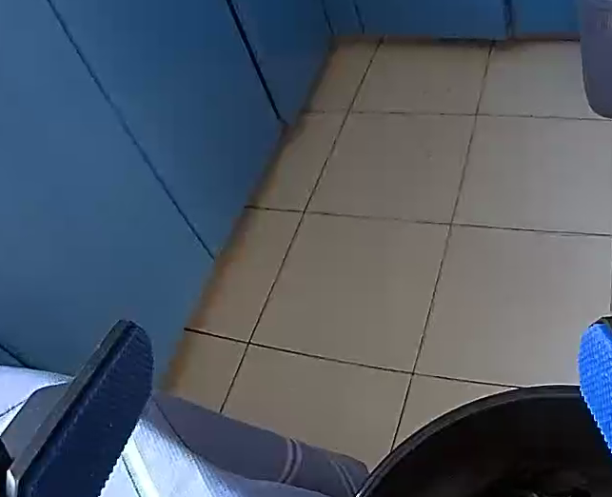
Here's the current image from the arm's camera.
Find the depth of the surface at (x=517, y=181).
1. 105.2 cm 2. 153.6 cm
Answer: 1. 105.2 cm
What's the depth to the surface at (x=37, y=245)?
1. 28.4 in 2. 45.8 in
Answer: 1. 28.4 in
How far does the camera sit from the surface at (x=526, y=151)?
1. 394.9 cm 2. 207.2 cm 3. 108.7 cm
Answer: 3. 108.7 cm
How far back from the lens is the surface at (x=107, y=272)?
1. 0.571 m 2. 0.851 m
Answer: 2. 0.851 m
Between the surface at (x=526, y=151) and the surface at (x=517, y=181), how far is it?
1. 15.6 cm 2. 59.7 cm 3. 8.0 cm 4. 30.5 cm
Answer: 3. 8.0 cm
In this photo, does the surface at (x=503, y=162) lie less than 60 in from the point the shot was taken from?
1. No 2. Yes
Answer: 2. Yes
